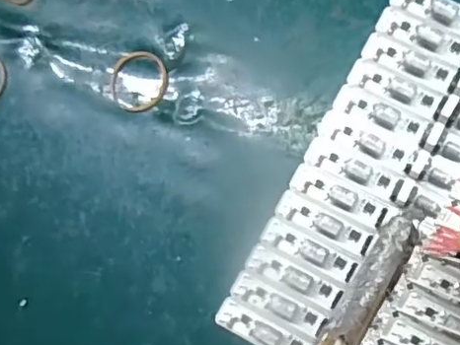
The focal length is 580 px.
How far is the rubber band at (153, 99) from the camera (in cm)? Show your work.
Edges: (139, 50), (139, 112)
Physical size ≈ 3.2 cm
Size in the image = 112 − 50 = 62 px
Distance = focal length × physical size ÷ size in the image = 580 × 3.2 ÷ 62 = 29.9 cm
